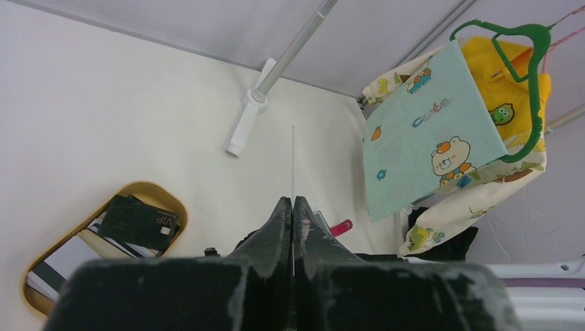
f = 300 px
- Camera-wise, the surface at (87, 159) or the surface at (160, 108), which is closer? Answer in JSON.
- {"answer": "surface at (87, 159)"}
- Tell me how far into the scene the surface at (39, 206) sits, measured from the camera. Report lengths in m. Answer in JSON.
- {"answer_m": 0.363}
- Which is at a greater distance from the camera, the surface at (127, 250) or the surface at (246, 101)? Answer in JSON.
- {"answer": "surface at (246, 101)"}
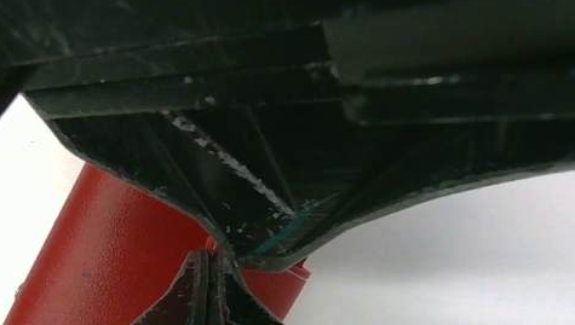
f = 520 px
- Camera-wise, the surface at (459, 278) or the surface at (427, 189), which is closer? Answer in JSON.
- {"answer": "surface at (427, 189)"}
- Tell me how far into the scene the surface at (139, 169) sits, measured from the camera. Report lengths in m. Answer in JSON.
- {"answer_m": 0.092}
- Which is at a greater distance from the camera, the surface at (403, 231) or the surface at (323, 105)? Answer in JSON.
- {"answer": "surface at (403, 231)"}
